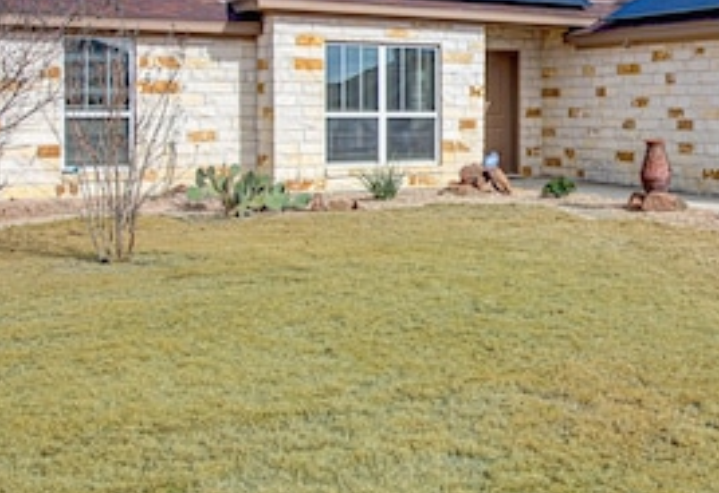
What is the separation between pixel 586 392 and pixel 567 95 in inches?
564

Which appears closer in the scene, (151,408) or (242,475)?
(242,475)

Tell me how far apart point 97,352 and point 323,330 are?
51.9 inches

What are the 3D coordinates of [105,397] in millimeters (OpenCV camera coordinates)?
(-1253, 758, 6166)

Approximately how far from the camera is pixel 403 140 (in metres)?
17.7

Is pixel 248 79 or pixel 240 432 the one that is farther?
pixel 248 79

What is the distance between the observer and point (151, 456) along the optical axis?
17.4 ft

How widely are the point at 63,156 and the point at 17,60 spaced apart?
5.20ft

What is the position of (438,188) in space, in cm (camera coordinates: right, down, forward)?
(117, -85, 1723)

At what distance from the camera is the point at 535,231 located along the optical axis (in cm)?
1156

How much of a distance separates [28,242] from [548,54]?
10797 millimetres

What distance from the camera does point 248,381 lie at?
6383mm

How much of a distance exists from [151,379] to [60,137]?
34.9ft

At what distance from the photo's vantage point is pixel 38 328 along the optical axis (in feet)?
25.7

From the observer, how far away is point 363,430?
5.57 m

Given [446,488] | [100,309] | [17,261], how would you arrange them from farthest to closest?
[17,261] > [100,309] > [446,488]

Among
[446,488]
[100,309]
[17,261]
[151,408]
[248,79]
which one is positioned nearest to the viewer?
[446,488]

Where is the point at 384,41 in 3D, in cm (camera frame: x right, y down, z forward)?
(39, -304, 1741)

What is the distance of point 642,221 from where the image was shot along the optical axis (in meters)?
12.4

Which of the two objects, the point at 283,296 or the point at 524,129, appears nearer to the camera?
the point at 283,296

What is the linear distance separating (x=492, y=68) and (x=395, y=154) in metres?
3.58

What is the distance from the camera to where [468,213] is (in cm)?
1336

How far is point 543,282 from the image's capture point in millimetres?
8753
